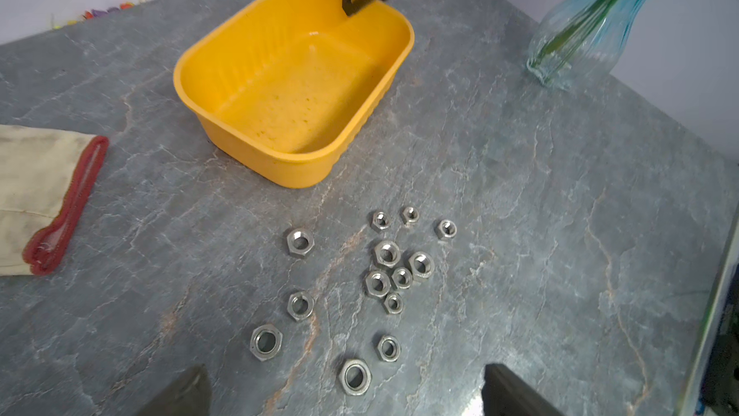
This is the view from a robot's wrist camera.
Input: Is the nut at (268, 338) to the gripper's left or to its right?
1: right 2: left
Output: 2
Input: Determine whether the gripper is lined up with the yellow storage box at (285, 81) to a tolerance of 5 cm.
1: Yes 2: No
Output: 2
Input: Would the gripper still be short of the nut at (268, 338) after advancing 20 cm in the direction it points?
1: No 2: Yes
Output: 1
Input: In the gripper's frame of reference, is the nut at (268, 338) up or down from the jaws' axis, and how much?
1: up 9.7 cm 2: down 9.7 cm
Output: 2
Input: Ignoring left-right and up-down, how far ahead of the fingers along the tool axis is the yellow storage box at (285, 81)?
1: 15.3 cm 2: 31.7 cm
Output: 2
